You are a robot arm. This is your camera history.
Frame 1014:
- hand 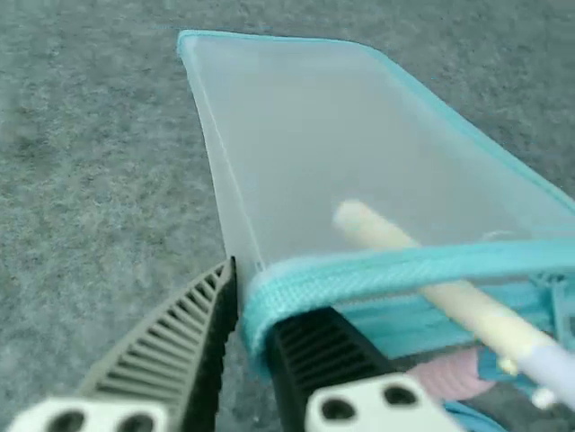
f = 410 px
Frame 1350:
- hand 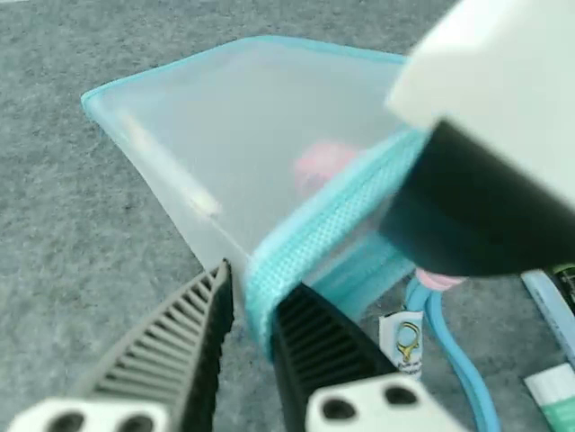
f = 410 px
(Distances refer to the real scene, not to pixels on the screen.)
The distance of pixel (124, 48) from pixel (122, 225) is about 14.7 centimeters.
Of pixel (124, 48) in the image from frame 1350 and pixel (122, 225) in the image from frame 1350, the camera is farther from pixel (124, 48) in the image from frame 1350.
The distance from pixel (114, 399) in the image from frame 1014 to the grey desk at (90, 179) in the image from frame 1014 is 14.4 centimeters.
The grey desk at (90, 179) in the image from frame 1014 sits 19.5 centimeters from the camera.
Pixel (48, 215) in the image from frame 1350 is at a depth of 20.4 centimeters.
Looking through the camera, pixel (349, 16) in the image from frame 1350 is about 32.9 centimeters away.
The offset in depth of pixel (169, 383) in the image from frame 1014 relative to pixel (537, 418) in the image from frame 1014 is -9.4 centimeters.
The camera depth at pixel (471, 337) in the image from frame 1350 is 17.8 centimeters.
